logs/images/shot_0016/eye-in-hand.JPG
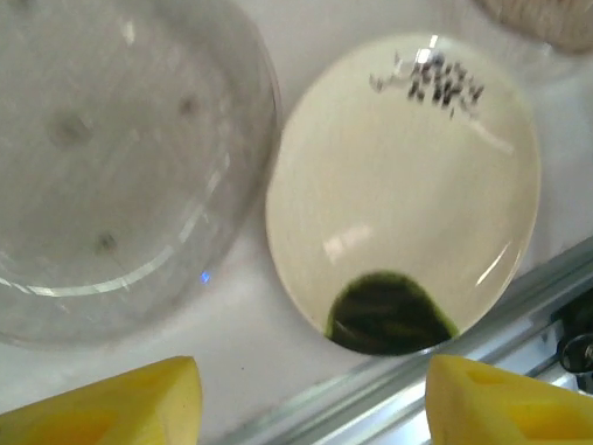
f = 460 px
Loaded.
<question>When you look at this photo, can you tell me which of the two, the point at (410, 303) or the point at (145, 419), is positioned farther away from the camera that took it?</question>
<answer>point at (410, 303)</answer>
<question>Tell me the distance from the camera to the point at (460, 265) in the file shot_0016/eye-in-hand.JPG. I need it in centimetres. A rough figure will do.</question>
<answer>25</answer>
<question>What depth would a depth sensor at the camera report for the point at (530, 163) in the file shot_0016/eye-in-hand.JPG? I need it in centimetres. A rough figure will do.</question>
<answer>24</answer>
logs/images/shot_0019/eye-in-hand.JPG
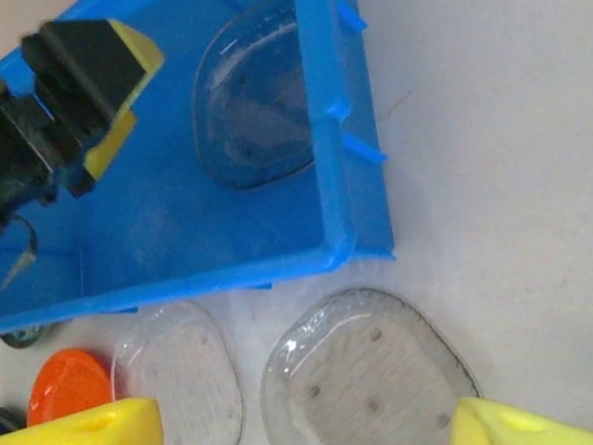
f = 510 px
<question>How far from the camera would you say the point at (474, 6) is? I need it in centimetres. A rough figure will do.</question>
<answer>32</answer>
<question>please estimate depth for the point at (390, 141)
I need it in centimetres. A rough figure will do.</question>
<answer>34</answer>
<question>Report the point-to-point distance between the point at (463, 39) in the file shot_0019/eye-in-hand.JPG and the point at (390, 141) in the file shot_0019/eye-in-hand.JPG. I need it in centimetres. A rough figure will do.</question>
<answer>8</answer>
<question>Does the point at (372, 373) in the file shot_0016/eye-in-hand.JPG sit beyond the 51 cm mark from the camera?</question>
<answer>no</answer>
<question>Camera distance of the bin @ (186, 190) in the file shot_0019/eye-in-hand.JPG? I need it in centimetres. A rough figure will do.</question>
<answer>44</answer>
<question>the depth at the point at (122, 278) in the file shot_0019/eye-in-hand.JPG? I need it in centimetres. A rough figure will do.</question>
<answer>47</answer>
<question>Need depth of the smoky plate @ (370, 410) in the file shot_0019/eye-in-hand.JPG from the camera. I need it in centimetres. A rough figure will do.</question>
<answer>33</answer>
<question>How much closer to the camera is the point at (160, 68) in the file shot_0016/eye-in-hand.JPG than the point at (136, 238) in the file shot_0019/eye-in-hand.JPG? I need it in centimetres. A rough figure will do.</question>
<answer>29</answer>
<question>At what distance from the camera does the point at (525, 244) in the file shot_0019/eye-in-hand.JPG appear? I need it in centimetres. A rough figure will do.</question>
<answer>29</answer>
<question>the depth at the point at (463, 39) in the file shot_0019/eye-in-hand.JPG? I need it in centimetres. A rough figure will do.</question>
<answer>32</answer>
